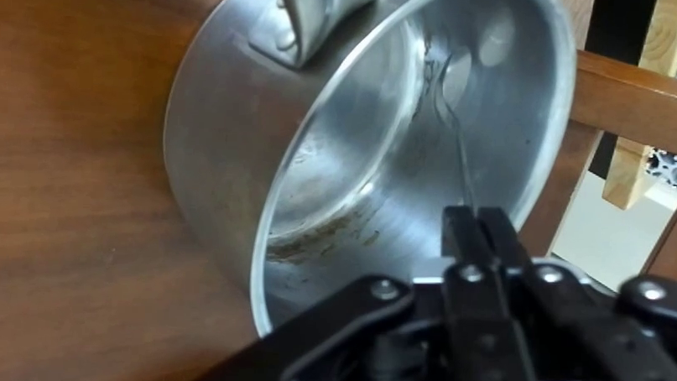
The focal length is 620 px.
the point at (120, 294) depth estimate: 0.246 m.
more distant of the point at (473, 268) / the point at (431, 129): The point at (431, 129).
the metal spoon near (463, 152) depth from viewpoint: 0.281 m.
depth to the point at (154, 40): 0.202 m.
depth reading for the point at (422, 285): 0.130 m.
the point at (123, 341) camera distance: 0.261 m.
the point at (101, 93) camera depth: 0.199 m.
